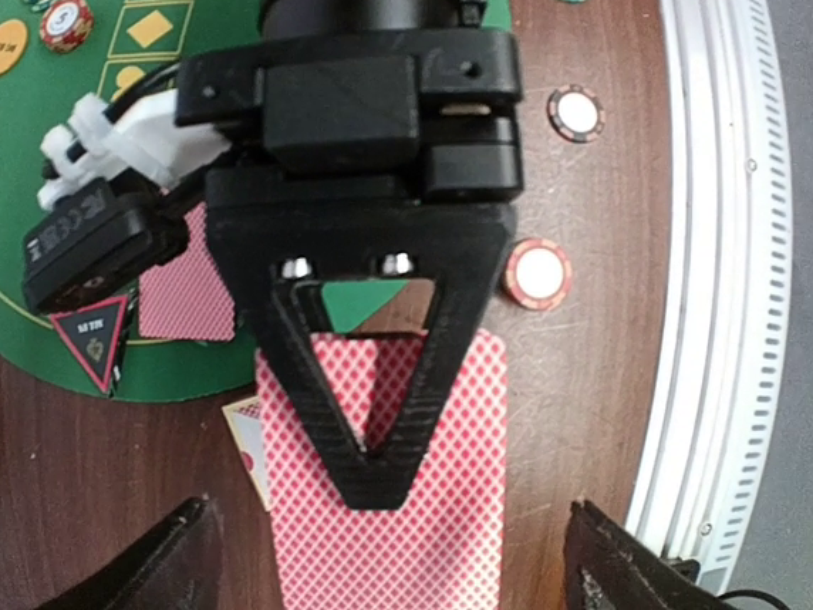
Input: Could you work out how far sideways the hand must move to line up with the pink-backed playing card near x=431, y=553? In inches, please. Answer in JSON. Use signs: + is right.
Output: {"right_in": 0.4}
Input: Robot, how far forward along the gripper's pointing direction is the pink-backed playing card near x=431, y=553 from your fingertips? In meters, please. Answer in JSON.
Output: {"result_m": 0.013}
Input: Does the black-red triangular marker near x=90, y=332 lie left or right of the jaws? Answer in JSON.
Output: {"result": "left"}
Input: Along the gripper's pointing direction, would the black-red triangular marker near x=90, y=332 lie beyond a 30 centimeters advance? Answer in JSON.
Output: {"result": false}
